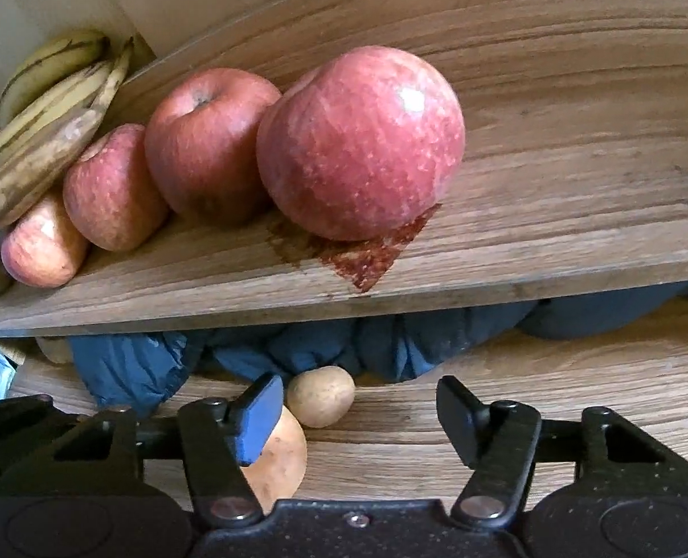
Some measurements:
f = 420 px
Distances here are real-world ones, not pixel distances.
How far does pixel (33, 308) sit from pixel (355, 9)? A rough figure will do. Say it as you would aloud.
Twenty-seven centimetres.
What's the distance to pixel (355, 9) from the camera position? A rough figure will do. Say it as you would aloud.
Fifteen centimetres.
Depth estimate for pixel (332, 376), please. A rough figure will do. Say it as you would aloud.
Eighteen centimetres.
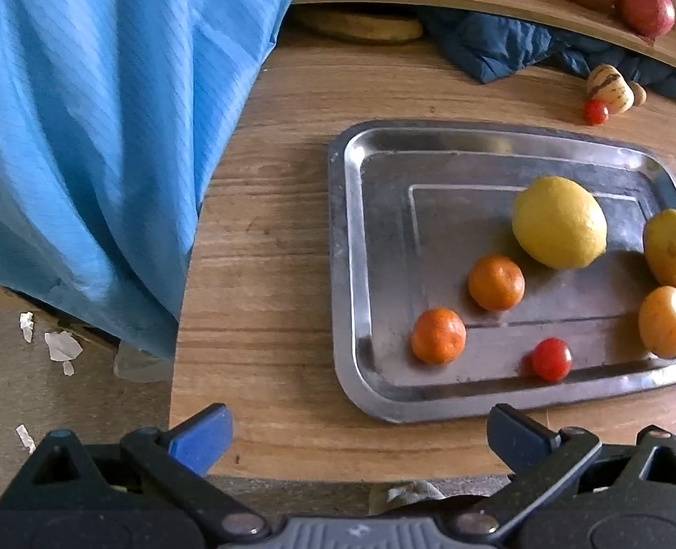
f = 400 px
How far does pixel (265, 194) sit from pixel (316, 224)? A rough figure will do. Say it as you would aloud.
Four centimetres.
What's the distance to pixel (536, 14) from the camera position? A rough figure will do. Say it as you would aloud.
Twenty-eight centimetres.
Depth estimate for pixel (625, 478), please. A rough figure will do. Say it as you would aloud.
Six centimetres.
